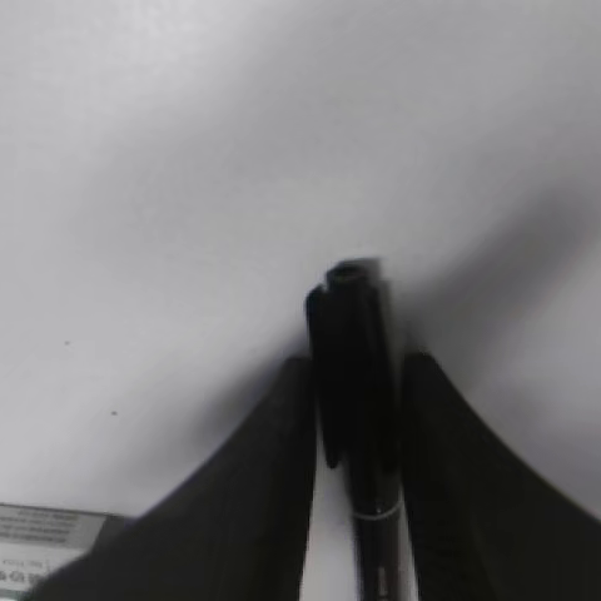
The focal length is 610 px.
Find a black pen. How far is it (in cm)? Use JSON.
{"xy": [354, 381], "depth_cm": 11.0}
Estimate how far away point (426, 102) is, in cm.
9.5
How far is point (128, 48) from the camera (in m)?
0.093
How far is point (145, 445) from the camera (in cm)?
12.4
